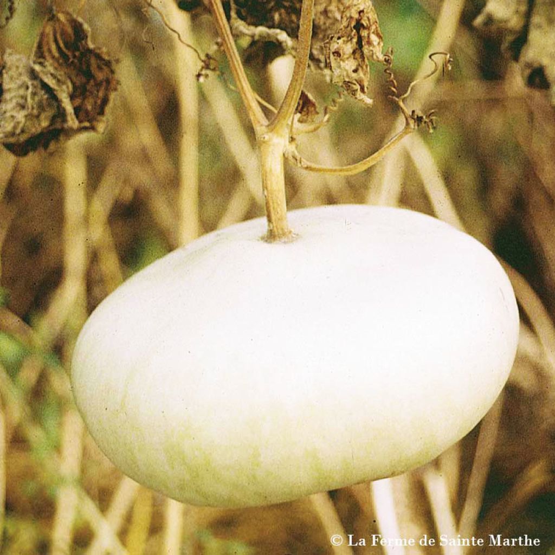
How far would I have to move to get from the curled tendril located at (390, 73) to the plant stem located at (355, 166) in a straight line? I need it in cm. 4.0
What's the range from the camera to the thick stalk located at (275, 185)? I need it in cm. 45.5
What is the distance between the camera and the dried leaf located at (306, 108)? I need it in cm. 49.0
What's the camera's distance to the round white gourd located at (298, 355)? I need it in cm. 40.1
